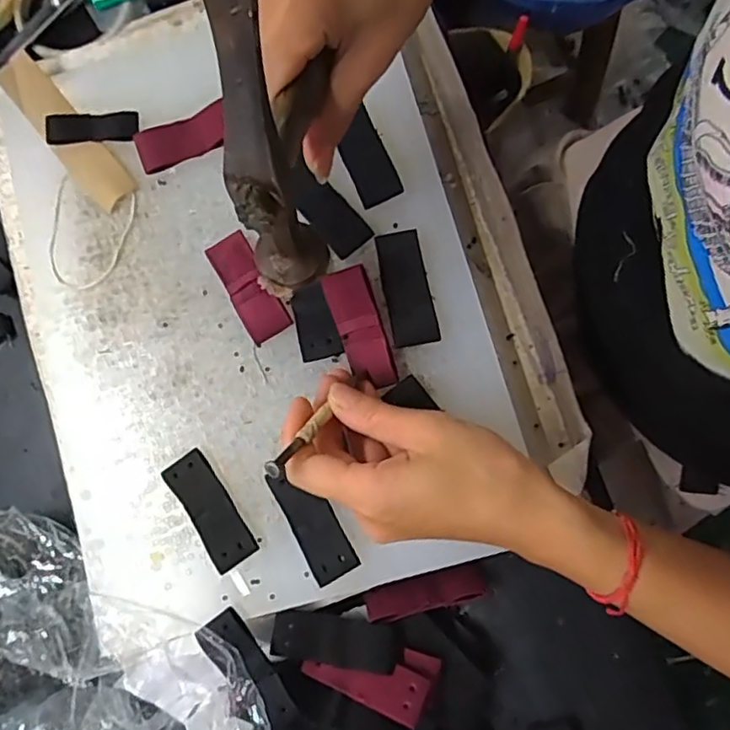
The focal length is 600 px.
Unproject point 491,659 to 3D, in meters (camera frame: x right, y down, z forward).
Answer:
(0.075, 0.174, 0.358)

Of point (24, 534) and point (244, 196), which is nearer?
point (244, 196)

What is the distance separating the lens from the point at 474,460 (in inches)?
10.45

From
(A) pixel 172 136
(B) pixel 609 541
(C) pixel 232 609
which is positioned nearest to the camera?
(B) pixel 609 541

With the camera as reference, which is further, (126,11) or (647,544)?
(126,11)

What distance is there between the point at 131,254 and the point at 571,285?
30.5cm

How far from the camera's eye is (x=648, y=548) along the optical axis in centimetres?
26.7

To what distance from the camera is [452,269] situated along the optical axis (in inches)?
13.81

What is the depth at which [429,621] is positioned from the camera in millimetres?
351

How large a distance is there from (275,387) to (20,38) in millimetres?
332

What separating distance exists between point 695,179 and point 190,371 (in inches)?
11.16

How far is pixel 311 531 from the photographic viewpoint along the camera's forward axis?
1.090ft

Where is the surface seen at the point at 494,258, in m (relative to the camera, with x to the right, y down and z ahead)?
(0.079, -0.065, 0.368)

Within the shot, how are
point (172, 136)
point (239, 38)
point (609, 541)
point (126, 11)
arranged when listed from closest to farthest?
point (239, 38)
point (609, 541)
point (172, 136)
point (126, 11)

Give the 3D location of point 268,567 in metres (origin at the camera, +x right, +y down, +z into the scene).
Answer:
(-0.054, 0.112, 0.336)

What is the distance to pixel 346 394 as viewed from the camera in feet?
0.995

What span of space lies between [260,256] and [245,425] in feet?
0.345

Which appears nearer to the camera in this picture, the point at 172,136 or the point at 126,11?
the point at 172,136

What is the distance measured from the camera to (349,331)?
0.338 meters

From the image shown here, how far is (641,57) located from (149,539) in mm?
1190

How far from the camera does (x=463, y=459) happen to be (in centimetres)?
26.7

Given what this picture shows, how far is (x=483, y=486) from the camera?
0.848 ft
